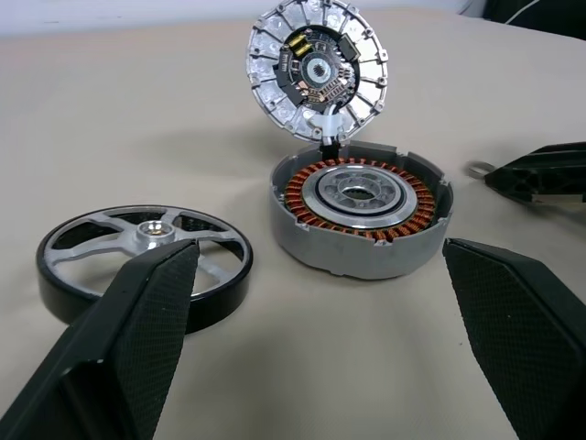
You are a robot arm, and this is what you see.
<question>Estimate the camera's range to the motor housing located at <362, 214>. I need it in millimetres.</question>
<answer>Roughly 174 mm from the viewpoint.</answer>
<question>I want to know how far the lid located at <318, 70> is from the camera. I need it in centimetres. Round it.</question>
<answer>22 cm, roughly.</answer>
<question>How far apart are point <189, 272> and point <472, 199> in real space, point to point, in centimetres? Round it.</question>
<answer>They're about 20 cm apart.</answer>
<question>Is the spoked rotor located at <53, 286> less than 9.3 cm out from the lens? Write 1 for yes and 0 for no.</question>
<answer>0</answer>
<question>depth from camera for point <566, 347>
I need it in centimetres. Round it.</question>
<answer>6 cm.</answer>
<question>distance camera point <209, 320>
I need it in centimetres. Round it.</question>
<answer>Looks like 14 cm.</answer>
